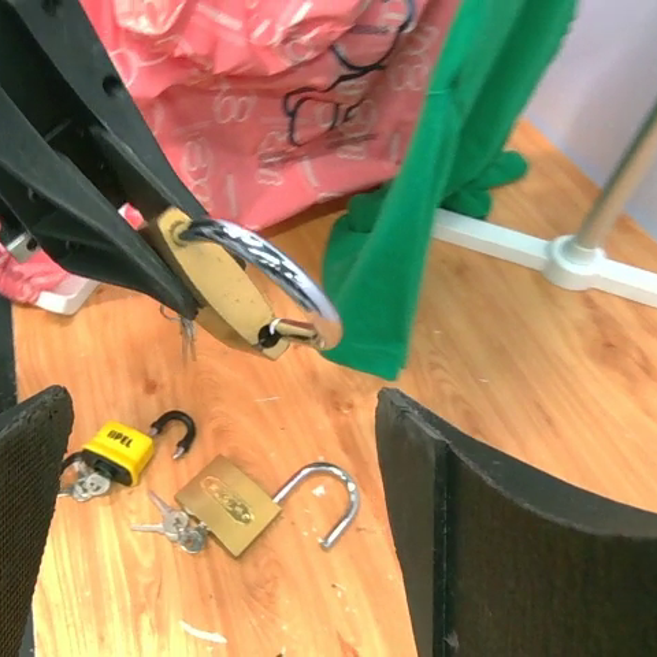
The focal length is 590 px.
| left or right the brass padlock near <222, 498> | left |
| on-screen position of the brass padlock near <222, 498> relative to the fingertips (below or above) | below |
